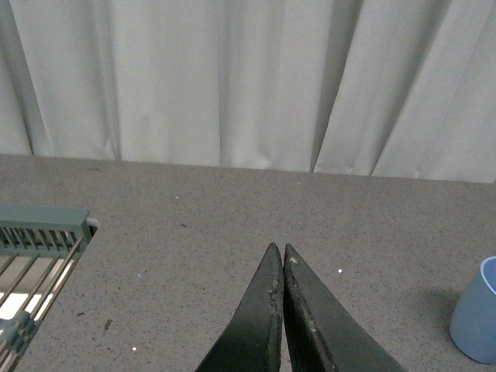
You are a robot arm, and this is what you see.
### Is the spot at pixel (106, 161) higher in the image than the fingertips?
Yes.

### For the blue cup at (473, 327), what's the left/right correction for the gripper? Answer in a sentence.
I need to move sideways to line up with the blue cup at (473, 327), and the move is 0.232 meters to the right.

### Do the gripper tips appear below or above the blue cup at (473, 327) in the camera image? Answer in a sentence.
In the camera image, the gripper tips are above the blue cup at (473, 327).

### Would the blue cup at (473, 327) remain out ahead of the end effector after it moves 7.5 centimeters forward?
Yes

